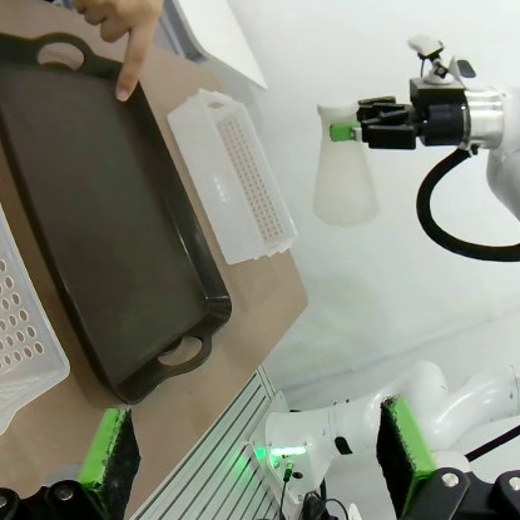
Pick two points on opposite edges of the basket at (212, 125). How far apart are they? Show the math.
Physical size: about 27.9 cm
Opposite edges: (198, 91), (264, 255)
Apparent size = sqrt((264 - 198)^2 + (255 - 91)^2) = 177 px
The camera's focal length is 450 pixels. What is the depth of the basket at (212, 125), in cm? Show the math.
Distance = focal length * physical size / apparent size = 450 * 27.9 / 177 = 70.9 cm
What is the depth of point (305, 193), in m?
1.707
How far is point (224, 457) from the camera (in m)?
0.808
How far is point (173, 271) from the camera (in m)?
0.572
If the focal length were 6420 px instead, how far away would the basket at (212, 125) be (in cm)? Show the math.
Distance = focal length * physical size / apparent size = 6420 * 27.9 / 177 = 1012.0 cm
